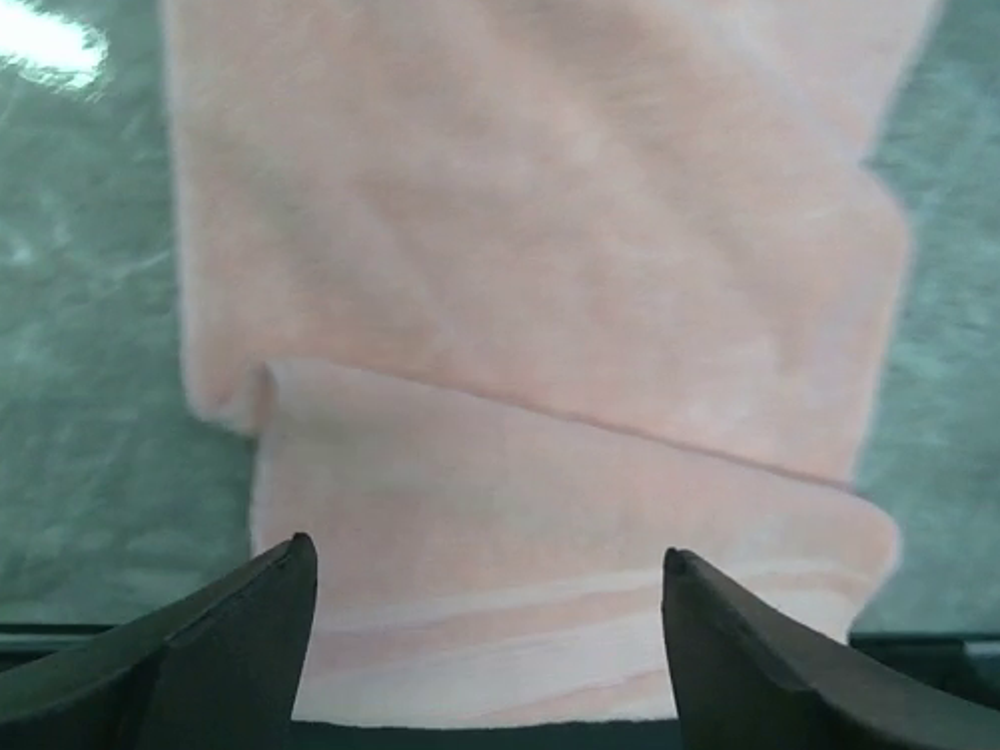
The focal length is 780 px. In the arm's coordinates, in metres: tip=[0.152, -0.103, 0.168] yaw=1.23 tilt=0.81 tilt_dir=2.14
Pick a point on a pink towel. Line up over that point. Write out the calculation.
Pink towel: pixel (545, 256)
Going straight down, the gripper lands at: (268, 418)
Offset right in the picture: about 0.112 m
Offset up in the picture: about 0.056 m
Picture right, in the arm's axes = (cos(yaw), sin(yaw)) = (cos(1.23), sin(1.23)) = (0.334, 0.942)
Picture up, in the arm's axes = (-sin(yaw), cos(yaw)) = (-0.942, 0.334)
Move = offset right * picture right + offset up * picture up = 0.112 * (0.334, 0.942) + 0.056 * (-0.942, 0.334) = (-0.015, 0.124) m
New position = tip + move = (0.152, -0.103) + (-0.015, 0.124) = (0.137, 0.021) m
Distance to move = sqrt((-0.015)^2 + 0.124^2) = 0.125 m
Already lined up (within 0.02 m)? 0.125 >= 0.02, so no
